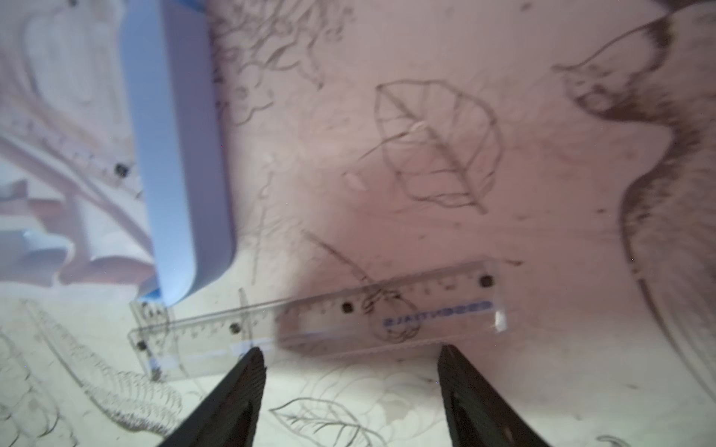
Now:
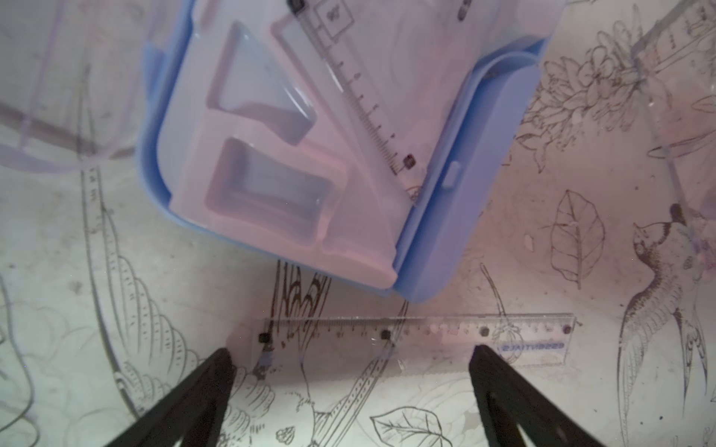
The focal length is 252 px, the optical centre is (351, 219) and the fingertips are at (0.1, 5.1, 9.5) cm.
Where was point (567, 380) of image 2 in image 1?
[535, 347]
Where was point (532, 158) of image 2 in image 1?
[300, 76]
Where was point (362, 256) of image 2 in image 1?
[98, 278]
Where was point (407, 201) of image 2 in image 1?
[144, 206]
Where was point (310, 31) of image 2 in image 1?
out of view
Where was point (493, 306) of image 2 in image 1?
[346, 274]
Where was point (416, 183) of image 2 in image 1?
[137, 186]
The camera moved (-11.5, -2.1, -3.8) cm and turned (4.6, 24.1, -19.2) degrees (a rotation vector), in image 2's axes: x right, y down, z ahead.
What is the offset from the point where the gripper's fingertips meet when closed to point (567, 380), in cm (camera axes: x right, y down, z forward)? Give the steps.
In image 1: (535, 347)
Lens distortion: small
Corrected for the turn = (535, 347) rotated by (-4.6, -24.1, 19.2) degrees = (365, 384)
Disparity in x = 365 - 567 = -202 px
Pixels from centre = 365 - 351 = 14 px
Depth = (focal length * move right - pixels from centre * move ahead) / disparity = (252 * (-11.5) - 14 * (-3.8)) / (-202) = (-2898 - (-53.2)) / (-202) = -2844.8 / (-202) = 14.1 cm
Right of the camera: about 12.1 cm
Down from the camera: about 8.5 cm
Offset = (right, down, depth) - fingertips = (12.1, 8.5, 14.1) - (0.1, 5.1, 9.5) = (12.0, 3.4, 4.6) cm
Between the fingers? no
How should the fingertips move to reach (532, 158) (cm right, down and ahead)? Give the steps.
In image 1: (300, 76)
Lens distortion: small
Corrected for the turn = (300, 76) rotated by (-4.6, -24.1, 19.2) degrees = (236, 55)
Disparity in x = 236 - 532 = -296 px
Pixels from centre = 236 - 351 = -115 px
Depth = (focal length * move right - pixels from centre * move ahead) / disparity = (252 * (-11.5) - (-115) * (-3.8)) / (-296) = (-2898 - 437) / (-296) = -3335 / (-296) = 11.3 cm
Right of the camera: about 8.2 cm
Down from the camera: about -2.5 cm
Offset = (right, down, depth) - fingertips = (8.2, -2.5, 11.3) - (0.1, 5.1, 9.5) = (8.1, -7.6, 1.8) cm
Between the fingers? no
